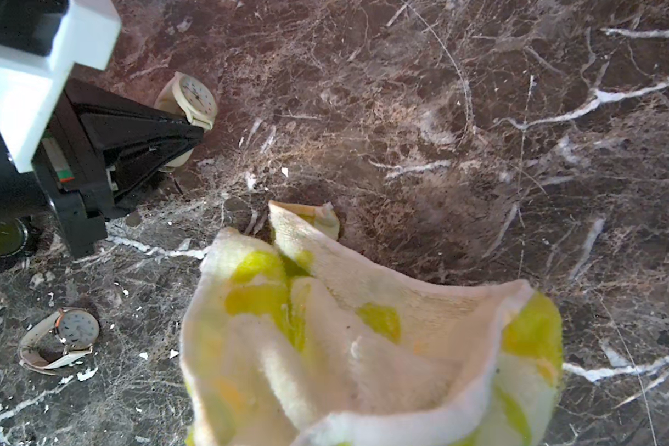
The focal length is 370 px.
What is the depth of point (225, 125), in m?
0.315
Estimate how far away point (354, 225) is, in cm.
27.8
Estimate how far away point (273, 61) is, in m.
0.313
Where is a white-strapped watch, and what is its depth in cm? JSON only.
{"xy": [72, 323], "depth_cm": 29.6}
